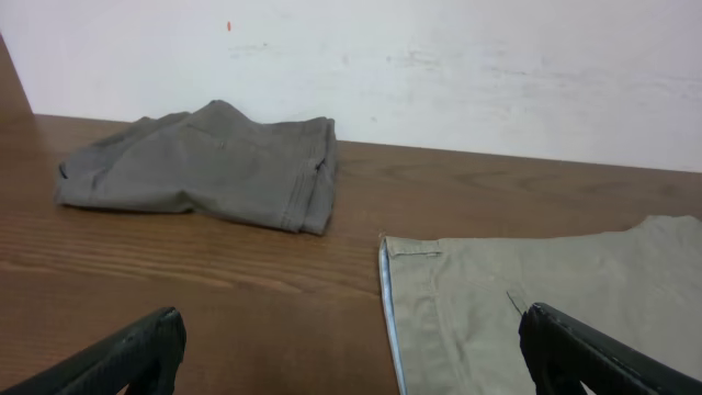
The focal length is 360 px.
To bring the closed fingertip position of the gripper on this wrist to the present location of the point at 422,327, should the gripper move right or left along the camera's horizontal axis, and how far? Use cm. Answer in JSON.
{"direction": "right", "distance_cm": 5.8}

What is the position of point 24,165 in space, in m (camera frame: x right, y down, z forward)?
(-0.433, -0.043, 0.463)

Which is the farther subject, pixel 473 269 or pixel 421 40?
pixel 421 40

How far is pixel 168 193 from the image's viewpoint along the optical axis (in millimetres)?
373

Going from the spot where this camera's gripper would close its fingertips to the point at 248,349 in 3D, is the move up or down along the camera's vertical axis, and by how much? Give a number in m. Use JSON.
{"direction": "down", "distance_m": 0.080}

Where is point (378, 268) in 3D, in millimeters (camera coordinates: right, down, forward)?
(25, 69, 352)

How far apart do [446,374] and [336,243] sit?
0.555 feet

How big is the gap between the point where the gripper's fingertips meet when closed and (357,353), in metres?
0.195

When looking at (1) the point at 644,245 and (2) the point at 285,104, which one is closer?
(1) the point at 644,245

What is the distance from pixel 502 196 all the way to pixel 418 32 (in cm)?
26.3

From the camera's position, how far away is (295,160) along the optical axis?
1.421 feet

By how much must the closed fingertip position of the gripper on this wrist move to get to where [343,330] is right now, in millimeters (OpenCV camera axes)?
(-7, 73, 192)

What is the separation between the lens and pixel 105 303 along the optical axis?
11.44 inches

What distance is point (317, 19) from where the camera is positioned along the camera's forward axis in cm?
50.3

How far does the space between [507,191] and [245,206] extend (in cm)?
35.9

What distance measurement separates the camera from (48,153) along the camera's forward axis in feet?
1.619

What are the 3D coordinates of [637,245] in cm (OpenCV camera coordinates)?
(33.7, 5.6, 41.9)

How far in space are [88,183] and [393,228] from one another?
0.332 metres

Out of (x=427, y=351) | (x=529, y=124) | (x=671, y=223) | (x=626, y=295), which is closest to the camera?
(x=427, y=351)

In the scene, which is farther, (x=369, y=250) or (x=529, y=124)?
(x=529, y=124)

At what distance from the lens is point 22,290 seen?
29.4 centimetres

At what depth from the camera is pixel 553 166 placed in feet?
1.945

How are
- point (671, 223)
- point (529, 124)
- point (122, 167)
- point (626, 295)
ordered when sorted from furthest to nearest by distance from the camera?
point (529, 124)
point (671, 223)
point (122, 167)
point (626, 295)

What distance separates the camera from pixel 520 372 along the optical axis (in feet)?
0.871

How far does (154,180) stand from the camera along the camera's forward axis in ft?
1.243

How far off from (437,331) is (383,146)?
1.203ft

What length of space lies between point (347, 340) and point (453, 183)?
30.6 centimetres
